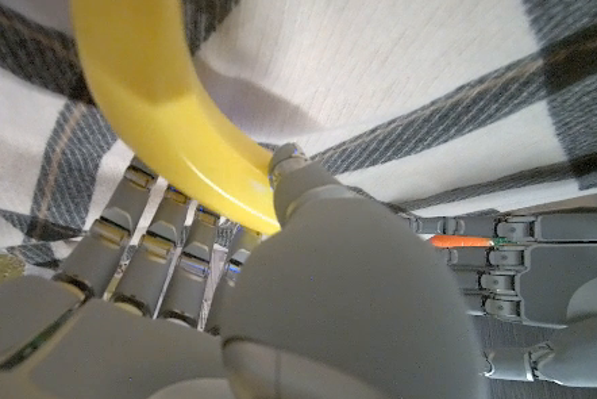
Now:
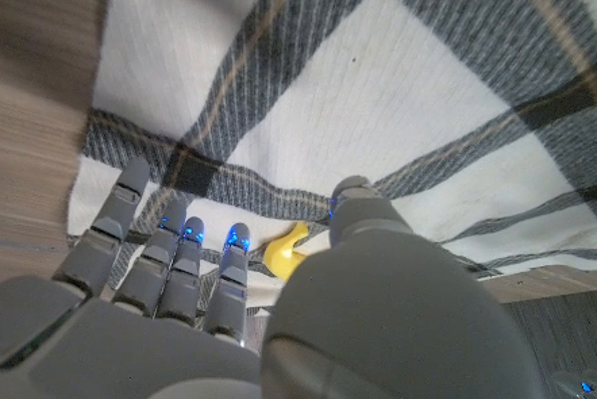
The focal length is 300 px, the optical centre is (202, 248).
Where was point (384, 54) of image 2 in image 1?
out of view
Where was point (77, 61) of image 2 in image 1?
out of view
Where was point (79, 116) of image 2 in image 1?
out of view
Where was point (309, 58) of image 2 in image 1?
out of view
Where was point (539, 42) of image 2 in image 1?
out of view
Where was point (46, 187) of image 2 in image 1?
out of view
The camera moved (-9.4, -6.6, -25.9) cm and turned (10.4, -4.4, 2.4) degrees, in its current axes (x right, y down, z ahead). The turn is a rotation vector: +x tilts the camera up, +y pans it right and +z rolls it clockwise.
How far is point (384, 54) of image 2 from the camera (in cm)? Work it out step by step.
Match in image 1: out of view, so can't triangulate
Estimated depth ~ 14.3 cm
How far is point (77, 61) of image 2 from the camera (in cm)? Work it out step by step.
Match in image 1: out of view, so can't triangulate
Estimated depth ~ 15.2 cm
